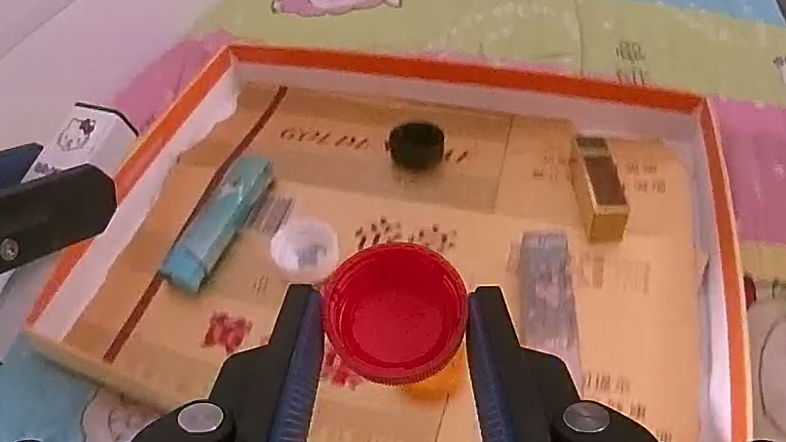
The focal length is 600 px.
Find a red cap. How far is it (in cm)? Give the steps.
Pixel: (396, 304)
Opposite edges: (394, 243), (394, 384)
Span in the image = 384 - 243 = 141 px
True span ≈ 3.0 cm
Distance from the camera = focal length * true span / span in the image = 600 * 3.0 / 141 = 12.8 cm
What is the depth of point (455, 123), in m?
0.352
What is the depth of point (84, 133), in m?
0.156
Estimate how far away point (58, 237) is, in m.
0.128
